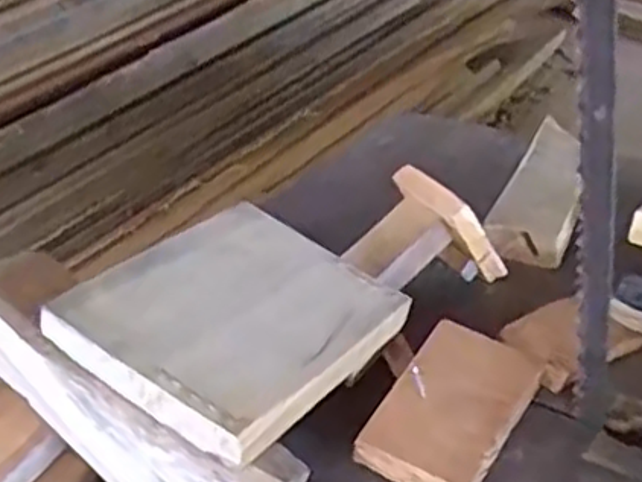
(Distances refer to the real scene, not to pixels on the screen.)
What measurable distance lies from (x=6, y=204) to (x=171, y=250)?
3.504 ft

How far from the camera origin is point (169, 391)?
0.452 m

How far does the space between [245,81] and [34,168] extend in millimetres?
532

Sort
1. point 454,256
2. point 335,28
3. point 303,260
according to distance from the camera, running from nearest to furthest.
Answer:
point 303,260, point 454,256, point 335,28

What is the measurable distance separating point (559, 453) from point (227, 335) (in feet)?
0.647

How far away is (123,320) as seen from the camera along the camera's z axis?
0.482 meters

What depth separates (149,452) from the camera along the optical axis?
0.454 m

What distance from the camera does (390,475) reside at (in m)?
0.478

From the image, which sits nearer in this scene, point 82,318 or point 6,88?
point 82,318

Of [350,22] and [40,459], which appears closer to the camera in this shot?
[40,459]

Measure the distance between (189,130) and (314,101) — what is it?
0.351 m

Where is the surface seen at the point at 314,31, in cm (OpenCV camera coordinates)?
(-1.6, -49.4, 209.7)

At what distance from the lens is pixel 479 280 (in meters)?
0.635

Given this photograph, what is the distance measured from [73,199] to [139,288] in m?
1.150

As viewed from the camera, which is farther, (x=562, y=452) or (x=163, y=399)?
(x=562, y=452)

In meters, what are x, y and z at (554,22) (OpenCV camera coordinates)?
(0.643, -0.603, 2.461)

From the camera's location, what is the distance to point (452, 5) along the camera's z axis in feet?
7.763

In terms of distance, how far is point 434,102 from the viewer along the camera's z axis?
2.193m

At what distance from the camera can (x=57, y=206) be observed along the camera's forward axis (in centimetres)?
157.7

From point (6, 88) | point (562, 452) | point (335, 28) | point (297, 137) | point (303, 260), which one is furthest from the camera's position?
point (335, 28)

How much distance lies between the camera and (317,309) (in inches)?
20.99

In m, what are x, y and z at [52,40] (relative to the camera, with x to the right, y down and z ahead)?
(-0.491, -0.367, 1.621)

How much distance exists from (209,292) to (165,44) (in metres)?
1.253
